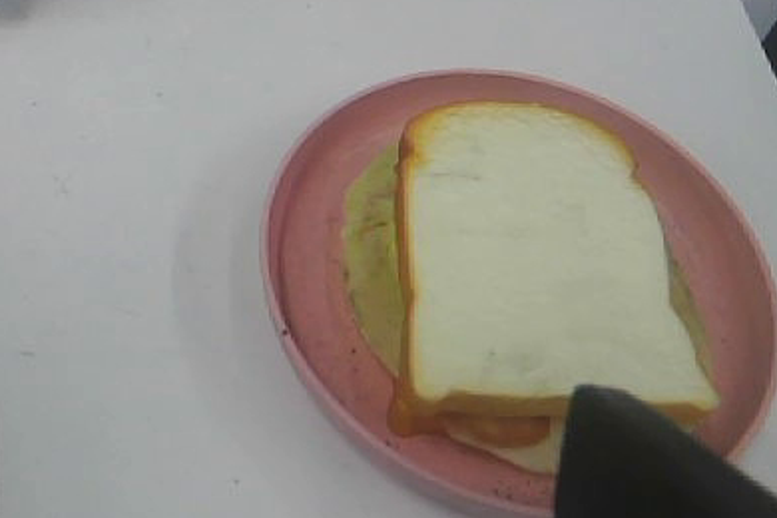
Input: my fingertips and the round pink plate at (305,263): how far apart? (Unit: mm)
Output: 297 mm
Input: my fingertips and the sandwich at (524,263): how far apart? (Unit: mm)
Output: 274 mm
